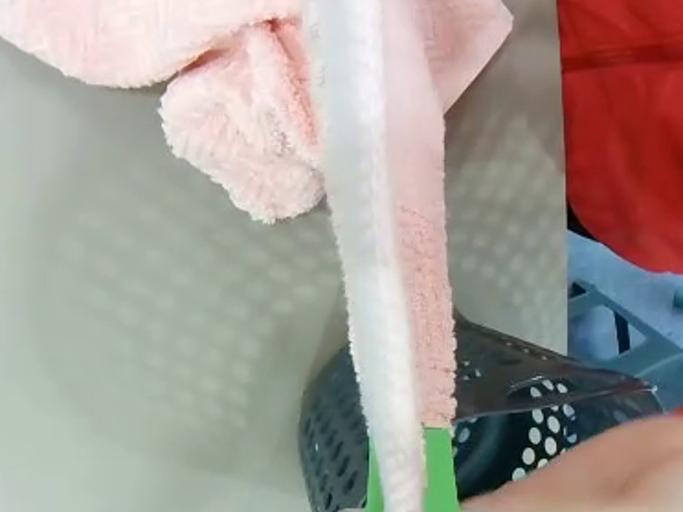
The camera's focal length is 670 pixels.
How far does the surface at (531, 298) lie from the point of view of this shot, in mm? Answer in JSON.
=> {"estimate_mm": 561}
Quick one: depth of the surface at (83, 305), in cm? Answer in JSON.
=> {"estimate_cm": 45.7}
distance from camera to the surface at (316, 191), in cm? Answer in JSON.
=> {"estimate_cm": 43.6}
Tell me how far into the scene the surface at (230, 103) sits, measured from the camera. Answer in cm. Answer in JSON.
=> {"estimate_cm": 37.9}
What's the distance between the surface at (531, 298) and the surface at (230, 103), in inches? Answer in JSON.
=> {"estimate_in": 12.6}
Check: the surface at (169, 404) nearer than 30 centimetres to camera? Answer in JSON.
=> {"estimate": false}
